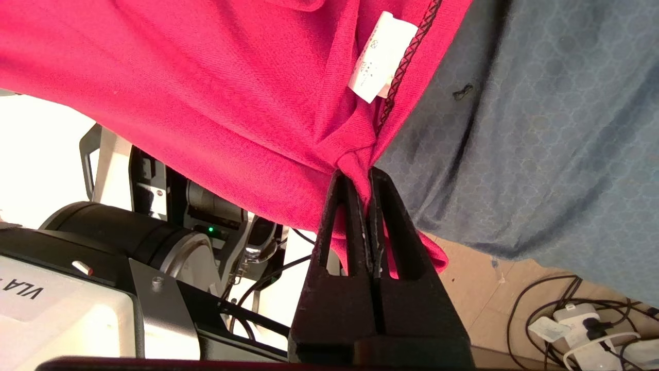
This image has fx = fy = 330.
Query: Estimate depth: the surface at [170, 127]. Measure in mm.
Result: It's roughly 155 millimetres from the lens.
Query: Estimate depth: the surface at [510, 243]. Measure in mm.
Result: It's roughly 209 millimetres from the lens.
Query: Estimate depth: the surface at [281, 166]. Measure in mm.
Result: It's roughly 145 millimetres from the lens.
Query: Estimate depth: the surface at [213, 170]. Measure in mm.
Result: It's roughly 159 millimetres from the lens.
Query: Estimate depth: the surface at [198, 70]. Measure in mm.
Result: It's roughly 140 millimetres from the lens.
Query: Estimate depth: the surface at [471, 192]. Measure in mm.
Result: It's roughly 185 millimetres from the lens.
